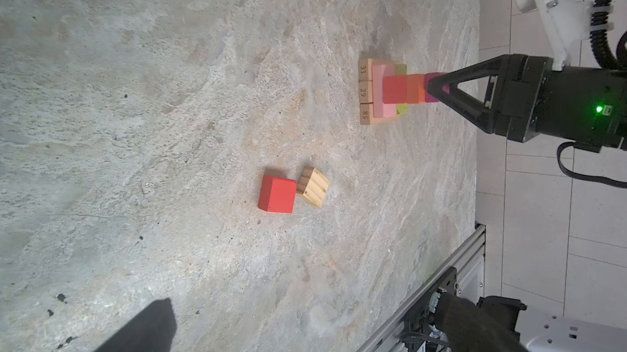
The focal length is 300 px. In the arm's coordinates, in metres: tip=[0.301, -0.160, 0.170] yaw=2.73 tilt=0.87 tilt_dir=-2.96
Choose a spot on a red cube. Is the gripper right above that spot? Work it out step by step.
Red cube: at (276, 201)
Going straight down, the gripper lands at: (145, 217)
Error right in the picture ≈ 0.105 m
Error up in the picture ≈ -0.003 m
Picture right, in the arm's axes = (cos(yaw), sin(yaw)) = (cos(2.73), sin(2.73)) = (-0.916, 0.400)
Picture up, in the arm's axes = (-sin(yaw), cos(yaw)) = (-0.400, -0.916)
Move = error right × picture right + error up × picture up = 0.105 × (-0.916, 0.400) + (-0.003) × (-0.400, -0.916) = (-0.095, 0.045) m
Target = tip + move = (0.301, -0.160) + (-0.095, 0.045) = (0.206, -0.115) m
Distance to move = √((-0.095)² + 0.045²) = 0.105 m
Lined up (within 0.02 m)? 0.105 ≥ 0.02, so no
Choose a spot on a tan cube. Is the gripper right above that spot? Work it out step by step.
Tan cube: at (312, 187)
Going straight down, the gripper lands at: (145, 217)
Error right in the picture ≈ 0.151 m
Error up in the picture ≈ 0.004 m
Picture right, in the arm's axes = (cos(yaw), sin(yaw)) = (cos(2.73), sin(2.73)) = (-0.916, 0.400)
Picture up, in the arm's axes = (-sin(yaw), cos(yaw)) = (-0.400, -0.916)
Move = error right × picture right + error up × picture up = 0.151 × (-0.916, 0.400) + 0.004 × (-0.400, -0.916) = (-0.140, 0.057) m
Target = tip + move = (0.301, -0.160) + (-0.140, 0.057) = (0.161, -0.103) m
Distance to move = √((-0.140)² + 0.057²) = 0.151 m
Lined up (within 0.02 m)? 0.151 ≥ 0.02, so no
